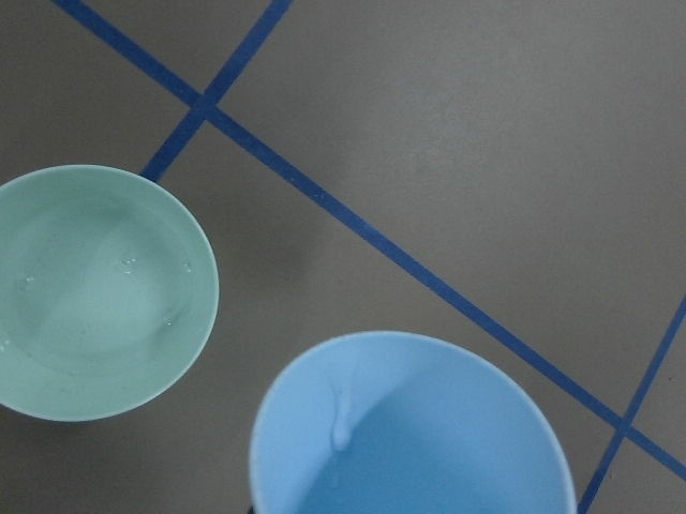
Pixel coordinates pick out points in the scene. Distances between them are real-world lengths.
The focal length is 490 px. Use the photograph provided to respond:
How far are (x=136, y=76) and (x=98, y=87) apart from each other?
22 mm

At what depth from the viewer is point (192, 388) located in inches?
11.35

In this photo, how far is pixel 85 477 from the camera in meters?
0.27

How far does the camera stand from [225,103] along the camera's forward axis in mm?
306

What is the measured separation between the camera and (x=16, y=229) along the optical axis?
25.8 centimetres

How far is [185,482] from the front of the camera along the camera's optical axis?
0.923 ft

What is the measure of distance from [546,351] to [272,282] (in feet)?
0.68

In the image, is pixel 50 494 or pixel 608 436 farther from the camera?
pixel 608 436

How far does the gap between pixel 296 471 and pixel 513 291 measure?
258 millimetres

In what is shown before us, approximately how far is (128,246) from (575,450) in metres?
0.34

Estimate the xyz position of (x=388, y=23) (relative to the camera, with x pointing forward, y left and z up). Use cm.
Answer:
(34.2, -3.1, 16.1)

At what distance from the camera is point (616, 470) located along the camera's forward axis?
0.37 m

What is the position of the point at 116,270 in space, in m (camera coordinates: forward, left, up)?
(0.275, 0.126, -0.008)

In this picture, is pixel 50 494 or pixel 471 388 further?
pixel 50 494

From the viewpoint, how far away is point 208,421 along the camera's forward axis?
289 millimetres

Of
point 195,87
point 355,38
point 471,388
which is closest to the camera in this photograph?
point 471,388

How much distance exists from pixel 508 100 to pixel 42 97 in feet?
1.00

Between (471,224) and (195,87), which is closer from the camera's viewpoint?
(195,87)

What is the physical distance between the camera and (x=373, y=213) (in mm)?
329

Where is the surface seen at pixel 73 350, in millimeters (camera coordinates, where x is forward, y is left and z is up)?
(266, 145, -52)

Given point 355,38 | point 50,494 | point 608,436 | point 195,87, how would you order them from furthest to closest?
point 608,436, point 355,38, point 195,87, point 50,494

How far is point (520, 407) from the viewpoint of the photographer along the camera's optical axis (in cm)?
14.1

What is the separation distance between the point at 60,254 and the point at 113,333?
5.1cm
